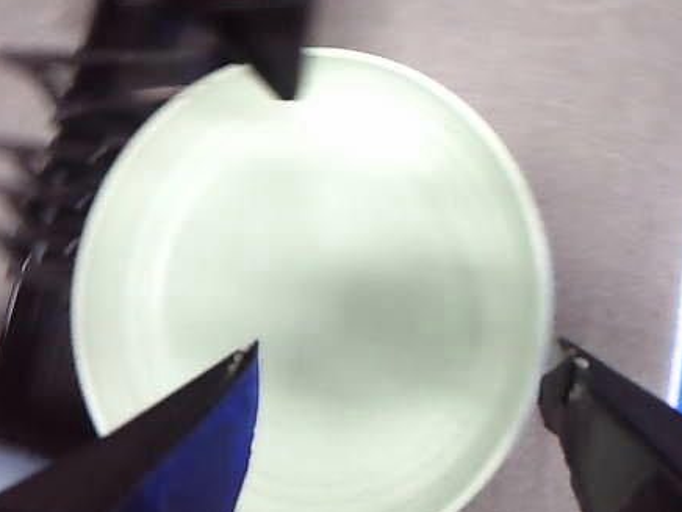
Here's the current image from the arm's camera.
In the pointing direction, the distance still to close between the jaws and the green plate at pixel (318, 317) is 6.5 inches.
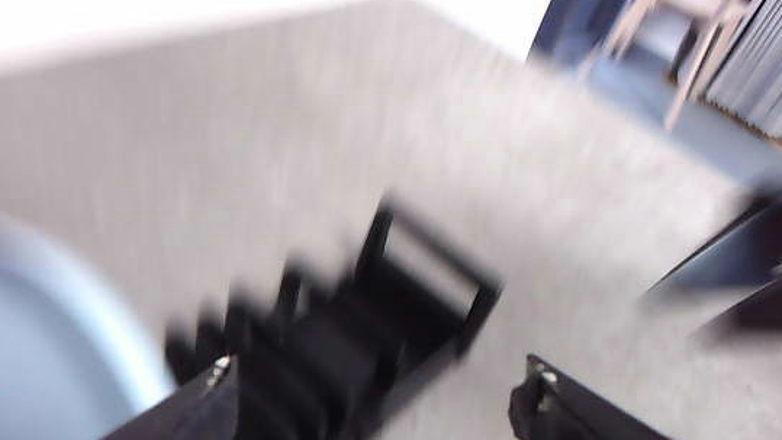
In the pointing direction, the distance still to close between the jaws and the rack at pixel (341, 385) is 9.5 inches.
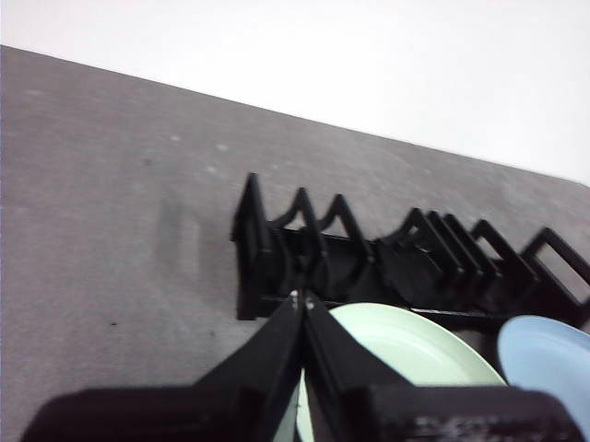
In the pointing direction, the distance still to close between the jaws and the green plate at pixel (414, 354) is 8.3 inches.
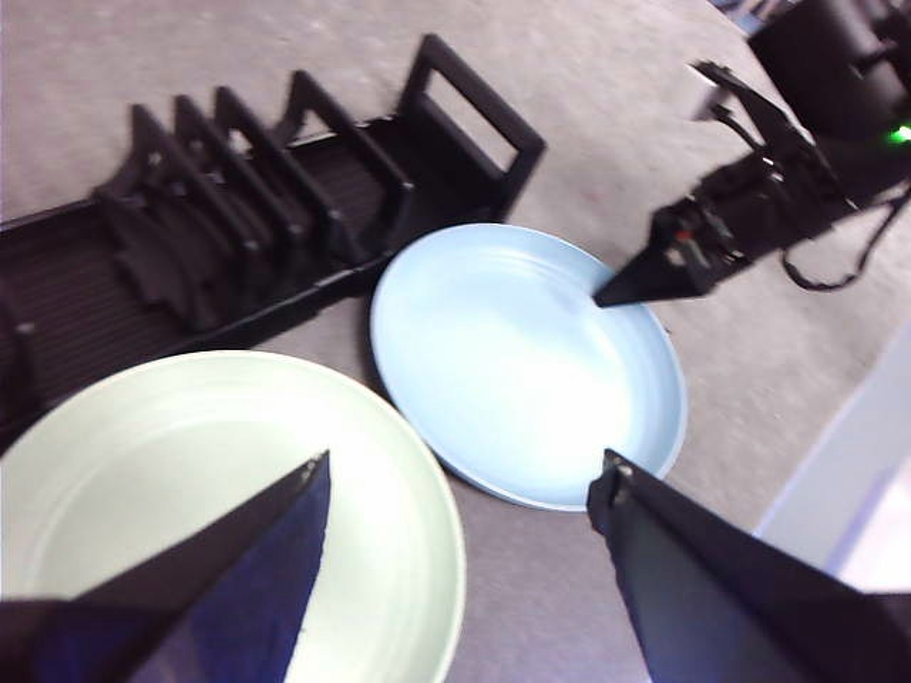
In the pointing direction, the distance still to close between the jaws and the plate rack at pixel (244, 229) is 7.6 inches.
